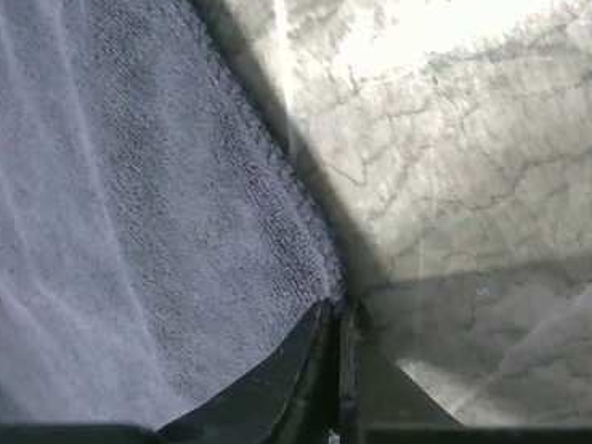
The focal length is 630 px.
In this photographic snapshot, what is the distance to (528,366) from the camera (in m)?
0.123

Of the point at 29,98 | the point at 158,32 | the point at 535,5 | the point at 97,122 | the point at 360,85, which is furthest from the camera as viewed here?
the point at 29,98

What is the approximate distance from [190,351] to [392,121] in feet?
0.338

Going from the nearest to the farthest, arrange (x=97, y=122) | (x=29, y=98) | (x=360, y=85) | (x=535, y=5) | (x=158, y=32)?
(x=535, y=5)
(x=360, y=85)
(x=158, y=32)
(x=97, y=122)
(x=29, y=98)

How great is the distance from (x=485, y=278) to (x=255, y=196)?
57mm

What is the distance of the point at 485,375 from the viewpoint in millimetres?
131

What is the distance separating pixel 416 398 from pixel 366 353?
0.021 metres

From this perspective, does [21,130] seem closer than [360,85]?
No

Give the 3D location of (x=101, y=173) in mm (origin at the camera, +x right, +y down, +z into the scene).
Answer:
(-55, -14, 187)

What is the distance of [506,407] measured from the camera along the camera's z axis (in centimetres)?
13.0

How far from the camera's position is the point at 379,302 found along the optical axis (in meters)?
0.145

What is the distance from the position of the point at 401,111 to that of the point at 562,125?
0.032 m

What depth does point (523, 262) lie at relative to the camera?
116 millimetres

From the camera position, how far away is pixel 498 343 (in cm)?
12.6

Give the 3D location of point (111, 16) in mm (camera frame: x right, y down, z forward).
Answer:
(-45, -51, 162)

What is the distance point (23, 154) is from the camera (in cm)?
22.0

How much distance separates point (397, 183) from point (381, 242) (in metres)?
0.015

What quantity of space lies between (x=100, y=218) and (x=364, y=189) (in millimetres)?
99

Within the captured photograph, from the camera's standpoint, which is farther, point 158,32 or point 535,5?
point 158,32

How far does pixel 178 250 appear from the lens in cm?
17.7

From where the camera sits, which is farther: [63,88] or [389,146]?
[63,88]

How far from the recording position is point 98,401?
256 mm

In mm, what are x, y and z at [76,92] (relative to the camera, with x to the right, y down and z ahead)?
(-60, -36, 183)
